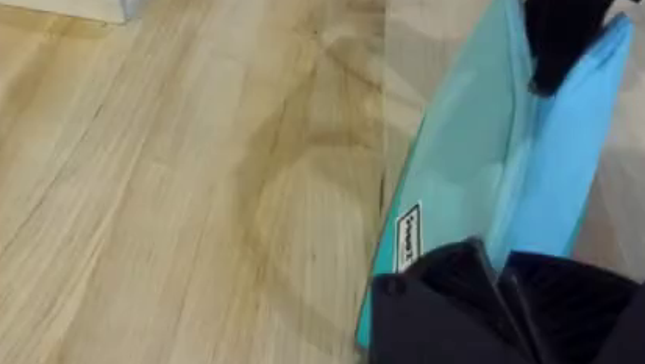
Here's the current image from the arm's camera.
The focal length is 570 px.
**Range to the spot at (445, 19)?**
Roughly 45 cm from the viewpoint.

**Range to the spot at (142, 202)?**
Roughly 31 cm from the viewpoint.

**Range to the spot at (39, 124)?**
Roughly 34 cm from the viewpoint.

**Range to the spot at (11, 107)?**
Roughly 35 cm from the viewpoint.

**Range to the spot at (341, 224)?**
Roughly 31 cm from the viewpoint.

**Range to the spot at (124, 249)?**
Roughly 29 cm from the viewpoint.

